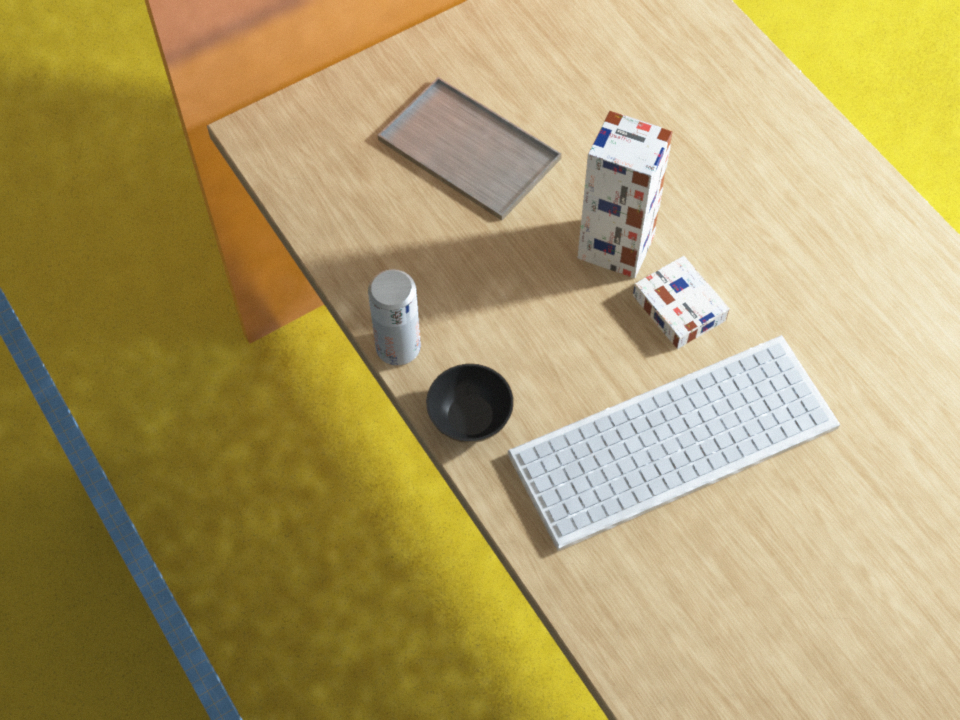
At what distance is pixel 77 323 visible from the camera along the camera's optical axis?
8.155 feet

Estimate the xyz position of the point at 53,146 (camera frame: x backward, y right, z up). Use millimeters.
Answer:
(-2675, -801, 401)

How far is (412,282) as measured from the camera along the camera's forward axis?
1.580 meters

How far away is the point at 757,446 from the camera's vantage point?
1.607 meters

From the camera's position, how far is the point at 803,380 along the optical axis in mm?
1651

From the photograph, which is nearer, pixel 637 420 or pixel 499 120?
pixel 637 420

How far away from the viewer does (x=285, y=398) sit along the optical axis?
2.411 m

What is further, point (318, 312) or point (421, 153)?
point (318, 312)

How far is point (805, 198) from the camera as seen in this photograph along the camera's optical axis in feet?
5.887

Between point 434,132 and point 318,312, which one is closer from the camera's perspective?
point 434,132

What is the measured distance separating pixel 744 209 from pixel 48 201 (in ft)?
4.588

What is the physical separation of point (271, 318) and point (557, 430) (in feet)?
3.097

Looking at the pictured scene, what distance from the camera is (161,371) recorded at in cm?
243.8

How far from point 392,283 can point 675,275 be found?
1.167 feet

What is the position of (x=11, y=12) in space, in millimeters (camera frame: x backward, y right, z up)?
(-2839, -934, 693)

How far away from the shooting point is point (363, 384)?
95.41 inches

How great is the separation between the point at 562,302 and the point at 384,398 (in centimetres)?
74.9
